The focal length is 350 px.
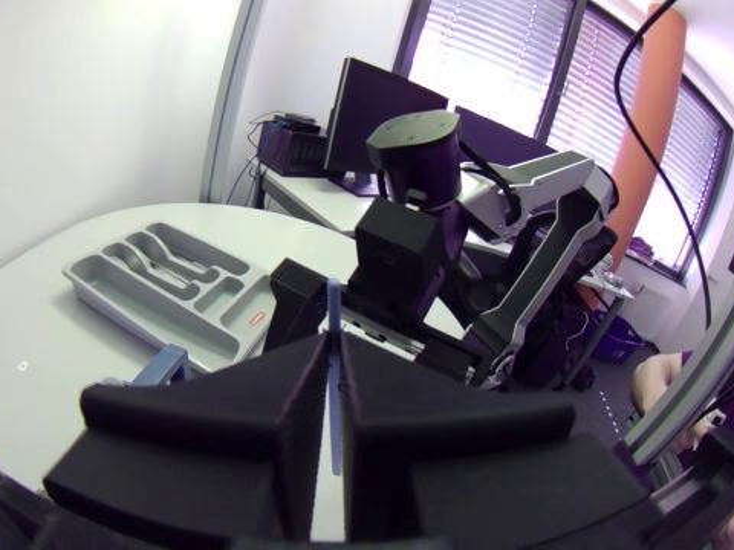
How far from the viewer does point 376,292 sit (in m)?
0.219

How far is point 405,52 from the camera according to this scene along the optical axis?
1.935 metres

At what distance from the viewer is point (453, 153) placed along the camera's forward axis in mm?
218

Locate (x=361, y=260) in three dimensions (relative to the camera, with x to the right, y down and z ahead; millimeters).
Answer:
(-3, -9, 217)

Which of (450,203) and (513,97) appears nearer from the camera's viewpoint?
(450,203)

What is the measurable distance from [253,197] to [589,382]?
2311 millimetres

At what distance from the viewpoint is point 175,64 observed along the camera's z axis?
2.622ft

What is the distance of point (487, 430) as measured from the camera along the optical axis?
0.040m

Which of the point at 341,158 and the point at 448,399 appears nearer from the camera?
the point at 448,399

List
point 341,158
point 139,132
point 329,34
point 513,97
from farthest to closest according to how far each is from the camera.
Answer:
point 513,97 > point 329,34 > point 341,158 > point 139,132

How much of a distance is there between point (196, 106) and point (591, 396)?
2.635 metres

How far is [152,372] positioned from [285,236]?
2.446ft

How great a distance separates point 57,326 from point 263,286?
404mm

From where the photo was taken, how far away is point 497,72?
2.052m

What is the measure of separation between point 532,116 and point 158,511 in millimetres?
2787

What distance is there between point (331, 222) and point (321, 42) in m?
1.403

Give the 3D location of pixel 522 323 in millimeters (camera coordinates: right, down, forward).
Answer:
(222, 71, 459)

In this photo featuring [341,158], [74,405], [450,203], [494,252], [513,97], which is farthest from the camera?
[513,97]

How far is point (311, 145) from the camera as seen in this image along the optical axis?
139.8cm

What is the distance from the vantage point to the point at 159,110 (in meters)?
0.835

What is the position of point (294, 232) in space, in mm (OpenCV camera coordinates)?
(-204, -117, 954)

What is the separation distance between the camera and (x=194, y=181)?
122.9 centimetres

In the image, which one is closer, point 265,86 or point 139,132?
point 139,132
